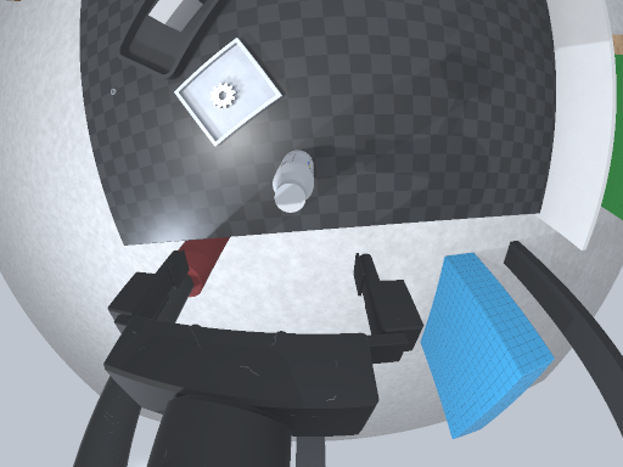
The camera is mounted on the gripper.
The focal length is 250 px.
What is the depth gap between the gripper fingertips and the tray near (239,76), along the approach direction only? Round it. 24 cm along the approach axis.
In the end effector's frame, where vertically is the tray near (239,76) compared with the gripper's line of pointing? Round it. 15 cm up in the wrist view.
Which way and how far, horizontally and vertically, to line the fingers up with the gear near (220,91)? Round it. Go 10 cm left and 12 cm up.
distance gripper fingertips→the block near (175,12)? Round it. The gap is 35 cm.
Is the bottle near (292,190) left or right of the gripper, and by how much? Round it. Approximately 1 cm right.
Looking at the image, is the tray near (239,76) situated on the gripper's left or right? Left.
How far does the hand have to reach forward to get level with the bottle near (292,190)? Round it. Something like 10 cm.
